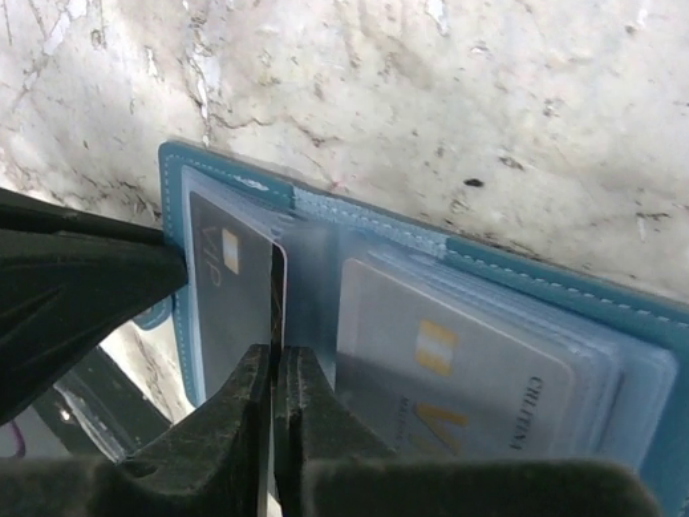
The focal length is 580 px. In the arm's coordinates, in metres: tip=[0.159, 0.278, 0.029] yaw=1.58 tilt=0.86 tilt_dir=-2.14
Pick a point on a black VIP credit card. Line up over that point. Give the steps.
Black VIP credit card: at (238, 257)
Spot straight below the gripper: (325, 330)
Offset right in the picture: about -0.021 m
Offset up in the picture: about 0.020 m
Picture right, in the arm's axes = (cos(yaw), sin(yaw)) = (cos(1.58), sin(1.58)) = (-0.009, 1.000)
Picture up, in the arm's axes = (-sin(yaw), cos(yaw)) = (-1.000, -0.009)
Move = offset right * picture right + offset up * picture up = -0.021 * (-0.009, 1.000) + 0.020 * (-1.000, -0.009) = (-0.020, -0.021) m
New position = tip + move = (0.159, 0.278) + (-0.020, -0.021) = (0.139, 0.257) m
Length of the move = sqrt((-0.020)^2 + (-0.021)^2) = 0.029 m
Already lined up (within 0.02 m)? 0.029 >= 0.02, so no
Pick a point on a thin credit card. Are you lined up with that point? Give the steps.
Thin credit card: at (457, 383)
Spot straight below the gripper: (325, 330)
Offset right in the picture: about 0.049 m
Offset up in the picture: about 0.015 m, ignoring height (the point only appears below the landing spot because of the viewpoint)
Picture right, in the arm's axes = (cos(yaw), sin(yaw)) = (cos(1.58), sin(1.58)) = (-0.009, 1.000)
Picture up, in the arm's axes = (-sin(yaw), cos(yaw)) = (-1.000, -0.009)
Move = offset right * picture right + offset up * picture up = 0.049 * (-0.009, 1.000) + 0.015 * (-1.000, -0.009) = (-0.015, 0.049) m
New position = tip + move = (0.159, 0.278) + (-0.015, 0.049) = (0.144, 0.327) m
Length of the move = sqrt((-0.015)^2 + 0.049^2) = 0.051 m
Lined up (within 0.02 m)? 0.051 >= 0.02, so no
